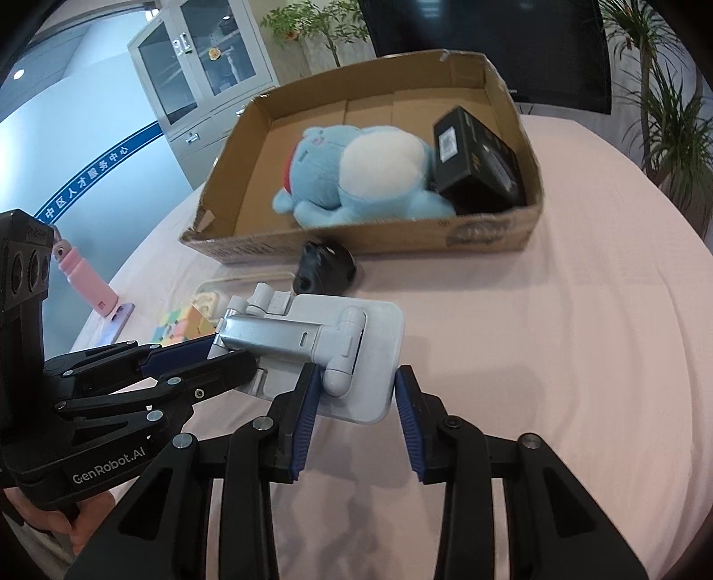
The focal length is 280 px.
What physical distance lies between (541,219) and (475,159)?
15.6cm

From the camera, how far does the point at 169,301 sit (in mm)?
374

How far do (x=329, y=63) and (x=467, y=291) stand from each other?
1.463 metres

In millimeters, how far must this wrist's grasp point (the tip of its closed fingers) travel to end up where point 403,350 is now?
98

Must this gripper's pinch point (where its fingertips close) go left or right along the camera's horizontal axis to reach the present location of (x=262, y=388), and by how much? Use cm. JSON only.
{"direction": "left", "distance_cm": 5.1}

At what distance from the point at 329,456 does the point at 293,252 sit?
224 millimetres

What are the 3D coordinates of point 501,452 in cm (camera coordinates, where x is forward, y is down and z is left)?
(6.5, 4.8, -4.5)

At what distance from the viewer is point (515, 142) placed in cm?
24.4

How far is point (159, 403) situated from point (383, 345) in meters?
0.104

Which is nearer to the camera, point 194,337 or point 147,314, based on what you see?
point 194,337

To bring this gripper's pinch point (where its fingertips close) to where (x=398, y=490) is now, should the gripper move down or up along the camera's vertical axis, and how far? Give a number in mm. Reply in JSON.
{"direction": "down", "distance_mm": 92}

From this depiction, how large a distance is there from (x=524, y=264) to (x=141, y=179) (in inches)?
69.03

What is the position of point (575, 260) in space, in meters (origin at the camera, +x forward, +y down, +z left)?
(0.222, -0.038, -0.238)

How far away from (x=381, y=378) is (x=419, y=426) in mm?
43

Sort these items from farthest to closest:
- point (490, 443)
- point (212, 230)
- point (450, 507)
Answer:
point (212, 230) → point (490, 443) → point (450, 507)

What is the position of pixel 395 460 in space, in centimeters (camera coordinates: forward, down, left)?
(16.1, 11.3, -2.8)

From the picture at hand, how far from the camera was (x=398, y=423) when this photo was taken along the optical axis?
179 mm

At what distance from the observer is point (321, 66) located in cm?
106.0

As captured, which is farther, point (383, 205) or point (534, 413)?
point (383, 205)

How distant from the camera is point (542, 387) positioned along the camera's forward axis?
159 millimetres

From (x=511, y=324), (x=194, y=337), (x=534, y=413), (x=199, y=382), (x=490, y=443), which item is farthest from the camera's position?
(x=194, y=337)

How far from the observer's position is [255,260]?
0.355m

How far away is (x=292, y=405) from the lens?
0.087 meters

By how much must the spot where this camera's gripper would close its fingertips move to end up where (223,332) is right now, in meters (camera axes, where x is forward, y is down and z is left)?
(0.019, -0.014, 0.079)

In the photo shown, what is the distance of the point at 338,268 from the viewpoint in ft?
0.834

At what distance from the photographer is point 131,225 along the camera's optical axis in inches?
44.68

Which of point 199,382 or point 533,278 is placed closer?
point 199,382
